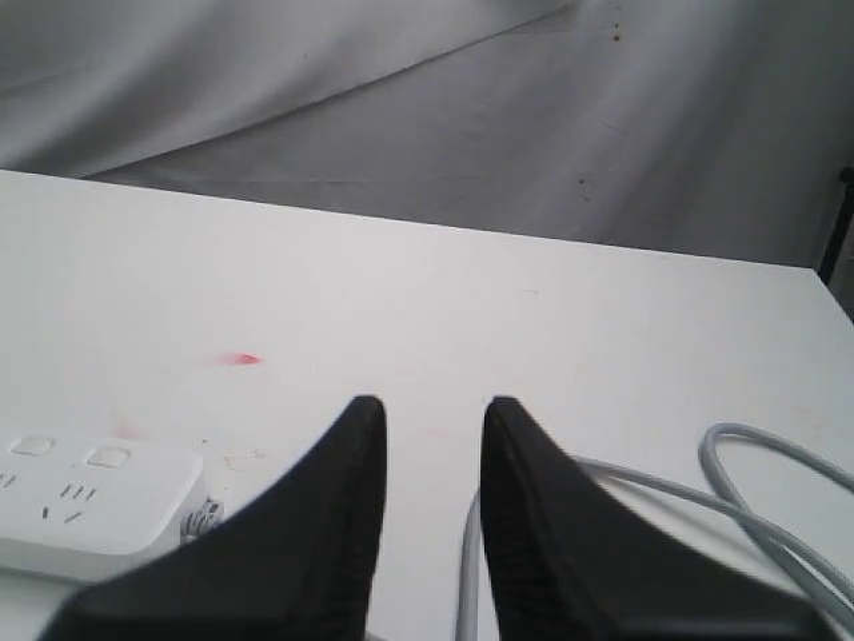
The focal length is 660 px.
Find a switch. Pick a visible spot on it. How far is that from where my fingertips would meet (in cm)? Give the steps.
Where the fingertips would meet: pixel (433, 476), depth ≈ 12.0 cm
Switch: pixel (108, 457), depth ≈ 33.7 cm
Ahead = object depth - fingertip depth = 33.7 - 12.0 = 21.7 cm
Right of the fingertips ≈ -16.3 cm
Down from the fingertips ≈ 5.1 cm
Total distance = sqrt(ahead^2 + right^2 + down^2) = sqrt(21.7^2 + (-16.3)^2 + 5.1^2) = 27.6 cm
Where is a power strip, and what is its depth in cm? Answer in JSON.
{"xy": [94, 508], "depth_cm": 30.9}
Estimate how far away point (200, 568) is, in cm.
6.3
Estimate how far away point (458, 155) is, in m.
1.212
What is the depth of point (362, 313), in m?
0.539
